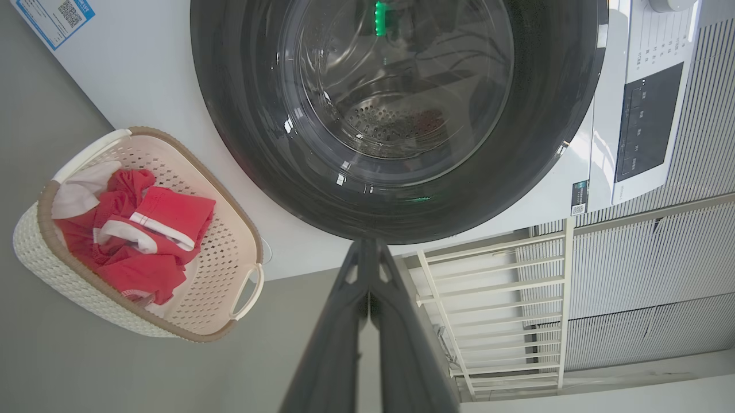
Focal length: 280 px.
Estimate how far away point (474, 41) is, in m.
0.353
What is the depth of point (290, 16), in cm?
34.6
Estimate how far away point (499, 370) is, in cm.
239.4
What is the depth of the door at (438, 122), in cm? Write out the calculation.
Physical size ~ 48.4 cm
Endpoints: (213, 122), (581, 122)
Apparent size = 581 - 213 = 368 px
Distance = focal length * physical size / apparent size = 280 * 48.4 / 368 = 36.8 cm
